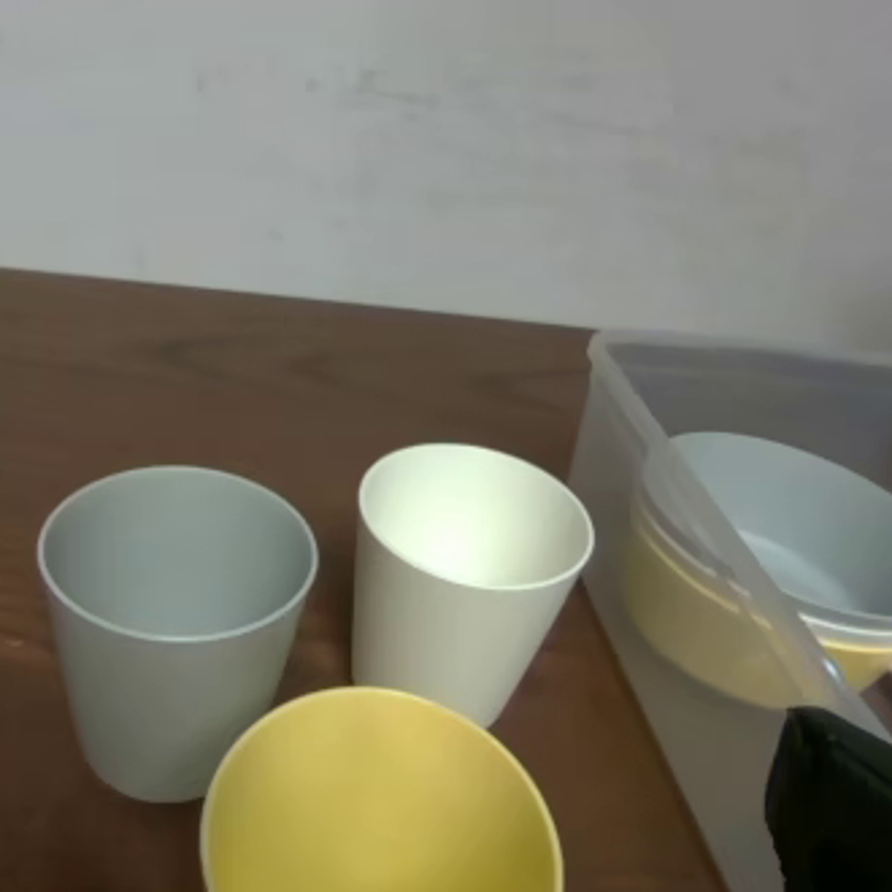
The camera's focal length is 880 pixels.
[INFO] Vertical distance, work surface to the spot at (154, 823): 0.00m
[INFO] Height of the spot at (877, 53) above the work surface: 0.20m
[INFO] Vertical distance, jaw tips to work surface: 0.17m
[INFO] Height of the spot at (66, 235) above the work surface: 0.03m
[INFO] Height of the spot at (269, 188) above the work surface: 0.08m
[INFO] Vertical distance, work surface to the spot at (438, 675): 0.04m
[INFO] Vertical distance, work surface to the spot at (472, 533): 0.05m
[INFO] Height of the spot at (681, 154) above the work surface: 0.13m
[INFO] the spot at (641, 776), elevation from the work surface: 0.00m
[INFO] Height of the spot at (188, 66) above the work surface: 0.14m
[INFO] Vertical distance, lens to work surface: 0.25m
